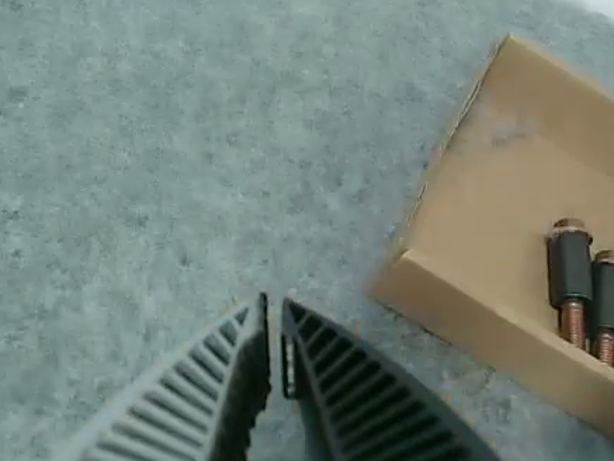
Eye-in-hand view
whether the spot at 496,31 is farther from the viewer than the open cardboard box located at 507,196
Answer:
Yes.
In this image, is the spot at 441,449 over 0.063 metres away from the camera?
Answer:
Yes.
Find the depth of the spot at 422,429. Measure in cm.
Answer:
Roughly 9.3 centimetres from the viewpoint.
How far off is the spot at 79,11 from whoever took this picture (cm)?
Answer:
Estimated at 31.7 centimetres.
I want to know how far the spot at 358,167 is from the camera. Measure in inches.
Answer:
Somewhere near 12.0 inches.
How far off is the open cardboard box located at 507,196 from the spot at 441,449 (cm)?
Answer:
They're about 27.0 centimetres apart.
